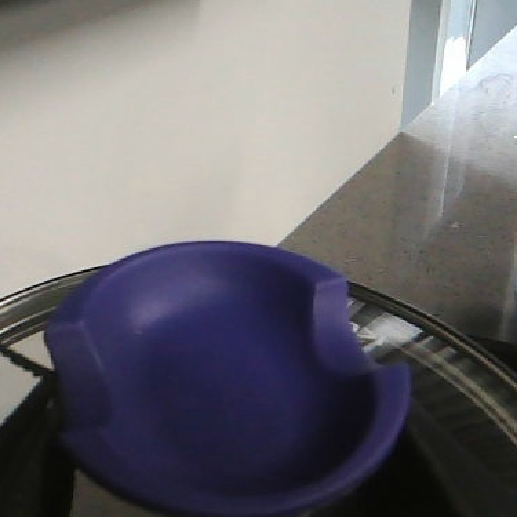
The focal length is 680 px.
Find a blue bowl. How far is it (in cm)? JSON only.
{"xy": [225, 393], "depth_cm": 10.8}
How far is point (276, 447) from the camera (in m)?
0.10
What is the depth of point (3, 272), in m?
0.37
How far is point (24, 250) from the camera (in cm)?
37.7
